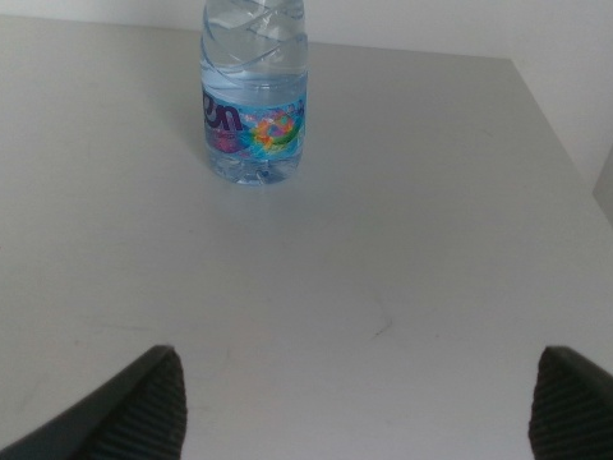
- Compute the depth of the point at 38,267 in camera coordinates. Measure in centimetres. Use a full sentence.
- From where the picture was taken, the point at 38,267 is about 30.7 cm away.
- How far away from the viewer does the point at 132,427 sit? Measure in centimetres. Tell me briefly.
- The point at 132,427 sits 9.2 cm from the camera.
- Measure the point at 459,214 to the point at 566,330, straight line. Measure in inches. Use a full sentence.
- In the real scene, the point at 459,214 and the point at 566,330 are separated by 4.2 in, point to point.
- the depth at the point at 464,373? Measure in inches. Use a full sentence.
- From the viewpoint of this photo, the point at 464,373 is 10.6 in away.
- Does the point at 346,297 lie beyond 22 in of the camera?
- No
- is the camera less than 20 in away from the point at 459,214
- Yes
